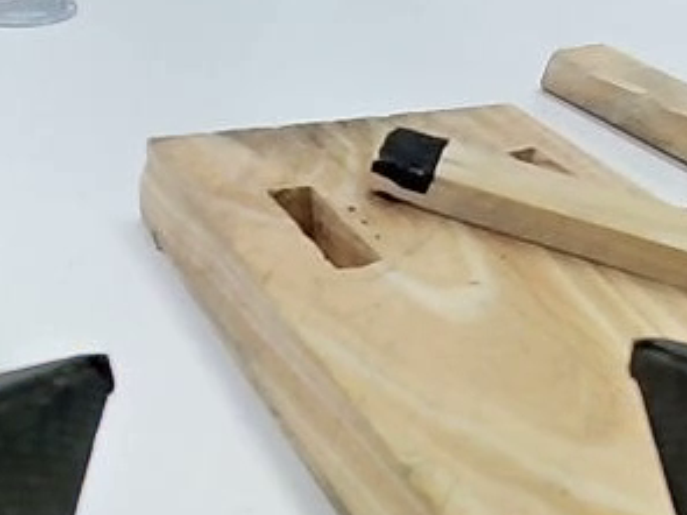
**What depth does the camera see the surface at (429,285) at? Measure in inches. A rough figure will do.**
Somewhere near 7 in.

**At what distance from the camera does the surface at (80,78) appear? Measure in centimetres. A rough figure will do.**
About 30 cm.

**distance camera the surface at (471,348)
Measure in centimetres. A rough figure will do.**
Roughly 16 cm from the viewpoint.

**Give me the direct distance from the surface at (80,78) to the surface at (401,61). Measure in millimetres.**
About 167 mm apart.

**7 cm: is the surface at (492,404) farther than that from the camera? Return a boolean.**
true

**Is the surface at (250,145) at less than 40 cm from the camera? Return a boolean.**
true

